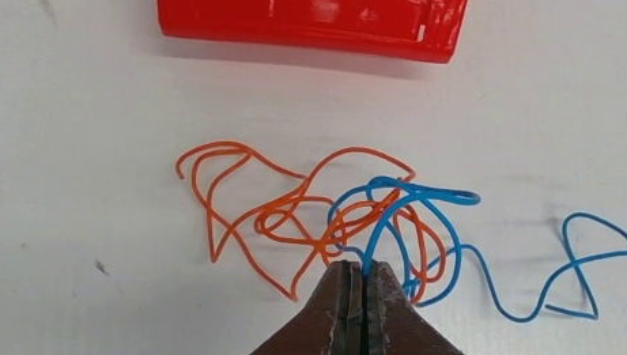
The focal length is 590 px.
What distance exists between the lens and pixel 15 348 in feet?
0.77

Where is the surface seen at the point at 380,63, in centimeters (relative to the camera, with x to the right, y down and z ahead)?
(3.2, -5.4, 28.1)

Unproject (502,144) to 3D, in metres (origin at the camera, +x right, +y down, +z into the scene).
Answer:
(0.090, -0.015, 0.273)

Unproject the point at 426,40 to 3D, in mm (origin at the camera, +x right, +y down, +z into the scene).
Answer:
(47, -57, 244)

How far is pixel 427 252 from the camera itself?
0.26 metres

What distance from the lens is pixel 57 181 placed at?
254mm

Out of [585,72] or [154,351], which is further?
[585,72]

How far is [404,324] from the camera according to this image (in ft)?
0.32

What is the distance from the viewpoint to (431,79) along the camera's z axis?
280 mm

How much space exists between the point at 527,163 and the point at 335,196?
3.69 inches

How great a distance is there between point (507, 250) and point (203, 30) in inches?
6.41

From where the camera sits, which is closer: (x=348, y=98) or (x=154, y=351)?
(x=154, y=351)

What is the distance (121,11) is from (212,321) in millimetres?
146

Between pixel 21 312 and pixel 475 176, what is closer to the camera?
pixel 21 312

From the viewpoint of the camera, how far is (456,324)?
0.25 meters

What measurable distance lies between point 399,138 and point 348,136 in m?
0.02

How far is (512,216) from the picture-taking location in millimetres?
264

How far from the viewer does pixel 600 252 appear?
261 millimetres

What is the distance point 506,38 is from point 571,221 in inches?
3.81

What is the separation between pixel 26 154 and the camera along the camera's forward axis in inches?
10.10

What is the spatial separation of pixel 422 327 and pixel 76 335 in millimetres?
184
